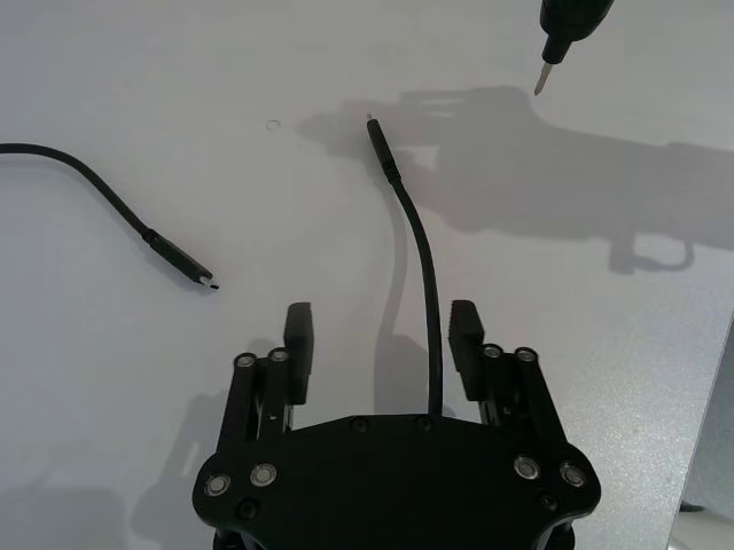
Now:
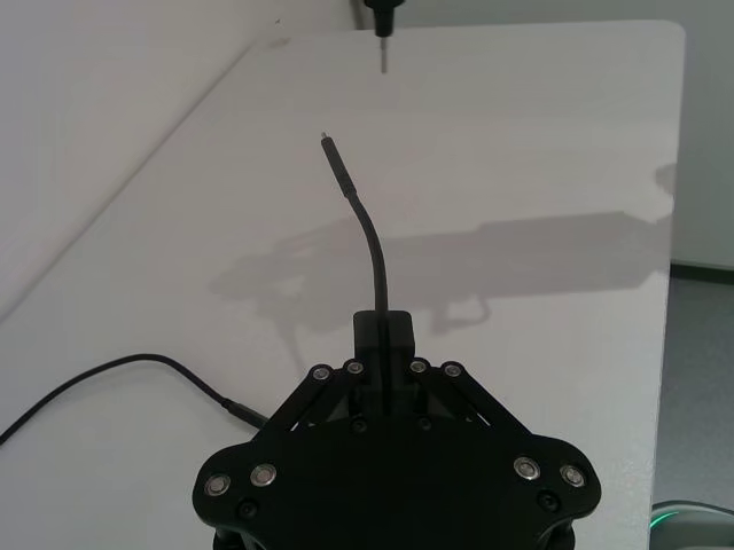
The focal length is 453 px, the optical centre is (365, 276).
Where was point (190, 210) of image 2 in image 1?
out of view
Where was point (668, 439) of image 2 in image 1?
hidden
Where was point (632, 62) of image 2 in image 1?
out of view
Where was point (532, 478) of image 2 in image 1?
on the gripper
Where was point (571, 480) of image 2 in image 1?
on the gripper
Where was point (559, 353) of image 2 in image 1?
[614, 275]
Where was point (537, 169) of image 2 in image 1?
[629, 52]
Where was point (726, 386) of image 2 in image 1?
hidden
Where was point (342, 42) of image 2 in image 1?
out of view
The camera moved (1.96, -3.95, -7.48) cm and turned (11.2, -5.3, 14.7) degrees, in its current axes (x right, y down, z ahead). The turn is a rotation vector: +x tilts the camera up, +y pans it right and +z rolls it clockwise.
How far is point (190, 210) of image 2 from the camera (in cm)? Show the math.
Match in image 1: out of view, so can't triangulate
Depth: about 43.0 cm
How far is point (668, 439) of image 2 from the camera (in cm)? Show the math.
Match in image 1: hidden, so can't triangulate
Depth: about 103.2 cm
